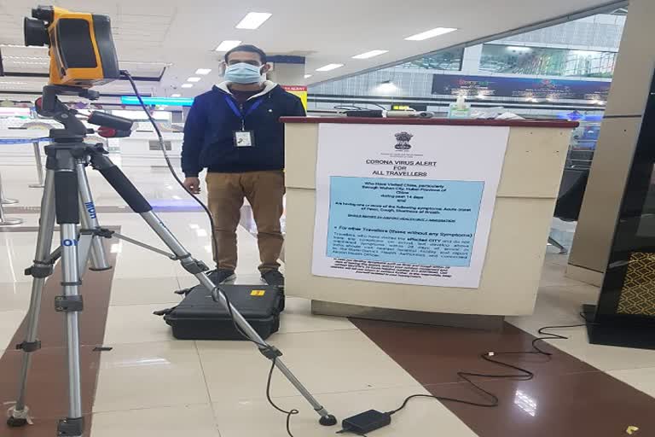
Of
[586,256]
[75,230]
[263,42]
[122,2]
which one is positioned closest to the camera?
[75,230]

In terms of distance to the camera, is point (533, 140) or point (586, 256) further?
point (586, 256)

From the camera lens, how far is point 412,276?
6.70ft

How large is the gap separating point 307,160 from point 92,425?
4.33ft

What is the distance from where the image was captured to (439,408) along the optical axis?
57.6 inches

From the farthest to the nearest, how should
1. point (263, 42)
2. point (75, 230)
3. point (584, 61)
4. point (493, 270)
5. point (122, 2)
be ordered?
point (584, 61) > point (263, 42) > point (122, 2) > point (493, 270) > point (75, 230)

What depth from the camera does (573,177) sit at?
3.56 m

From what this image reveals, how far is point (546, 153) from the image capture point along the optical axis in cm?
184

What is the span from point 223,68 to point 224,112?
0.29 meters

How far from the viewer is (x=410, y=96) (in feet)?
53.2

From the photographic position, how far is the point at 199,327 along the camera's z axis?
189 cm

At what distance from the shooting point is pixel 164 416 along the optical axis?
137cm

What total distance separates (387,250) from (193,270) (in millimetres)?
1063

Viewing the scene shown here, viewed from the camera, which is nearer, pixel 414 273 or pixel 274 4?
pixel 414 273

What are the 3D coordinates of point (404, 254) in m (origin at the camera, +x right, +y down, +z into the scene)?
(0.37, 0.17, 2.03)

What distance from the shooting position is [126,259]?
306 cm

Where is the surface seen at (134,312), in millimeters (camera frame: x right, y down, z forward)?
(-990, 483, 2174)

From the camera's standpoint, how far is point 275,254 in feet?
8.49

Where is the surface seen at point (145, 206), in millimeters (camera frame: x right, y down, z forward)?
(-503, -32, 1172)

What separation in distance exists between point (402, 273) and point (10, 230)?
3565 millimetres

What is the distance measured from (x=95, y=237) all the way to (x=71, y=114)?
0.36 meters

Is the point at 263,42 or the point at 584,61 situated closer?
the point at 263,42

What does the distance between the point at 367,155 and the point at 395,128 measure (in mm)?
175
